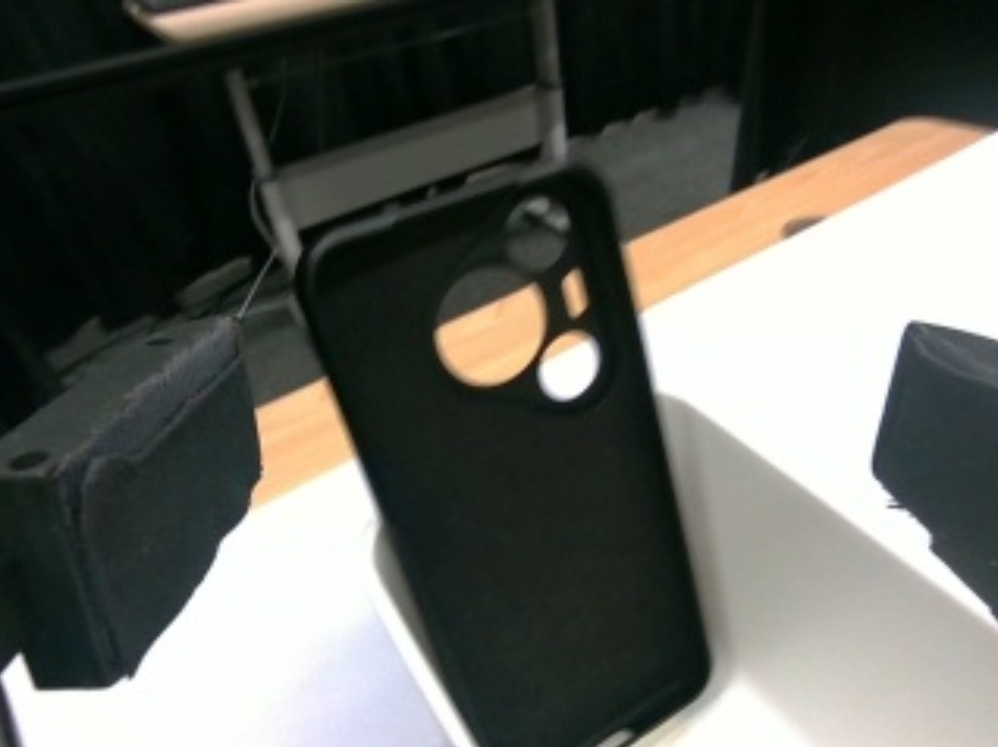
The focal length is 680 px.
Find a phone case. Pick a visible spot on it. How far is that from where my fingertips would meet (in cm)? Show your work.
Where the fingertips would meet: pixel (578, 389), depth ~ 11.2 cm
Phone case: pixel (509, 462), depth ~ 17.1 cm
Ahead = object depth - fingertip depth = 17.1 - 11.2 = 5.9 cm
Right of the fingertips ~ -1.2 cm
Down from the fingertips ~ 1.9 cm
Straight-line distance = sqrt(ahead**2 + right**2 + down**2) = sqrt(5.9**2 + (-1.2)**2 + 1.9**2) = 6.3 cm
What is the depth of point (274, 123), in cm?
166.8
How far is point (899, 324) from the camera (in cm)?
35.9
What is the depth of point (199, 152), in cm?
170.8
